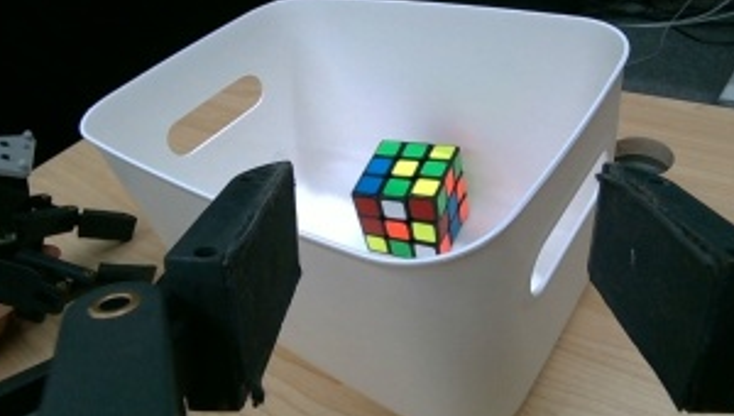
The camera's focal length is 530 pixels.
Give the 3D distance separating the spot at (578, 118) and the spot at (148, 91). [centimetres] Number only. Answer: 25.8
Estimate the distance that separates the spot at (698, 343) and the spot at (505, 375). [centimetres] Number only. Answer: 16.6
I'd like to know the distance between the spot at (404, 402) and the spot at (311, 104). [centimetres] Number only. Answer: 24.9
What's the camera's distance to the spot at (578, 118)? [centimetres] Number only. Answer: 29.2
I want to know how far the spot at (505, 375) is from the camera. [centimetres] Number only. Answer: 22.7
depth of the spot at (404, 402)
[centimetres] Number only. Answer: 25.7
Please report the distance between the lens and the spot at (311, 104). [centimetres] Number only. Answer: 42.2
